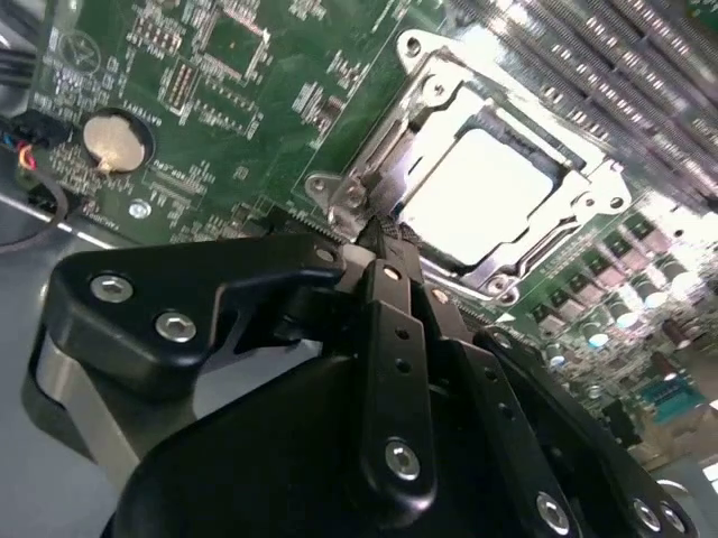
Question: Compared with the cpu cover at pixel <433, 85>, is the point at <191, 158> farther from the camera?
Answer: yes

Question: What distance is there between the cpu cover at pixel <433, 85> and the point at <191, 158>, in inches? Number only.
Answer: 3

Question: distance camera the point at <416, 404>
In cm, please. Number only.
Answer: 7

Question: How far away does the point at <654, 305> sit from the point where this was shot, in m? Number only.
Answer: 0.18

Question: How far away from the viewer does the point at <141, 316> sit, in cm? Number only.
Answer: 7

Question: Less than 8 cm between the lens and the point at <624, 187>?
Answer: no

